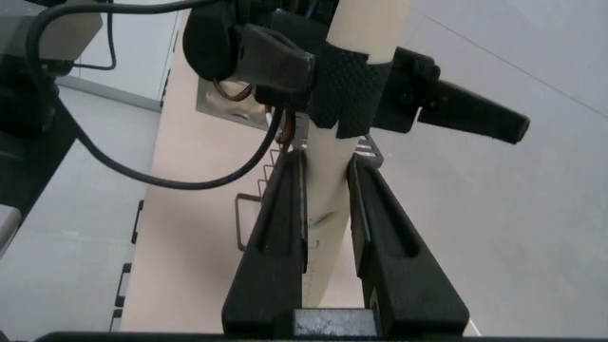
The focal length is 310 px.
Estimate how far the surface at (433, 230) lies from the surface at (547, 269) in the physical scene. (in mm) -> approx. 237 mm
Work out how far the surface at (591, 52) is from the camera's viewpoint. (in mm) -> approx. 488 mm
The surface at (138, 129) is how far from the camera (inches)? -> approx. 75.4 in
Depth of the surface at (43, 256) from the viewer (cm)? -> approx. 114.4 cm
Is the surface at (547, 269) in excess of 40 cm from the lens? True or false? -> true
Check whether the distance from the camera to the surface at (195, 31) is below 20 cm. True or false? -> false
